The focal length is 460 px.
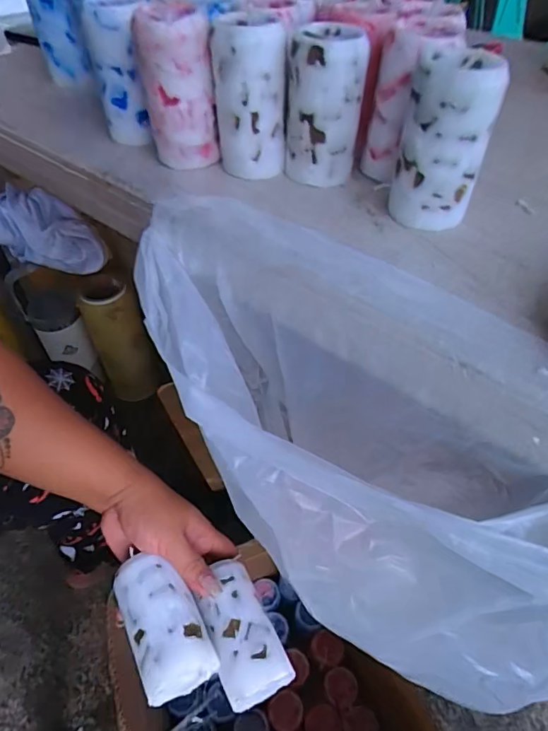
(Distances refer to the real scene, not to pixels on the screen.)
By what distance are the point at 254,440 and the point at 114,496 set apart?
16.7cm

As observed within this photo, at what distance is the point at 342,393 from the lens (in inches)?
12.53

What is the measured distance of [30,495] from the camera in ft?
1.576

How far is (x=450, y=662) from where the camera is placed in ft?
0.928

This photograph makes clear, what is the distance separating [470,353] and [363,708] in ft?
2.132

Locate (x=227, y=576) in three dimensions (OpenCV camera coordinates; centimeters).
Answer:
(-3.7, 16.8, 36.8)

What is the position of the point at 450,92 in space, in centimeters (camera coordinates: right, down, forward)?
(9.6, -14.8, 25.1)

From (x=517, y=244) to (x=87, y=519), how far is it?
59.2 centimetres

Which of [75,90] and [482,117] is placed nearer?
[482,117]

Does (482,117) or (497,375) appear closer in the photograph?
(497,375)

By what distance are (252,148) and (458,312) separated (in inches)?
7.60

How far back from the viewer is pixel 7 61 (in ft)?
1.781

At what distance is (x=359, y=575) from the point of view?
0.902 feet

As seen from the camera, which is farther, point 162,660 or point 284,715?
point 284,715

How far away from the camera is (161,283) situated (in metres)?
0.326

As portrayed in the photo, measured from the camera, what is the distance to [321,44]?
28.6cm

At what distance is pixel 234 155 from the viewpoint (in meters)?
0.343

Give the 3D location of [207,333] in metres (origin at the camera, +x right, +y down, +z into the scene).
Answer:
(-0.045, -0.022, 0.310)

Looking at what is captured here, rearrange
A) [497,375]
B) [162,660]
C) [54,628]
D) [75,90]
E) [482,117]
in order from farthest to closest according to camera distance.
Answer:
[54,628] > [75,90] > [162,660] > [482,117] > [497,375]

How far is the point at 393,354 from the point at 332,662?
24.47 inches

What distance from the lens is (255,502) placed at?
0.282 metres

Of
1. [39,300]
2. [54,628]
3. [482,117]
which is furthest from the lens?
[39,300]

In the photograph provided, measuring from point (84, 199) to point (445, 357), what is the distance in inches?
12.97
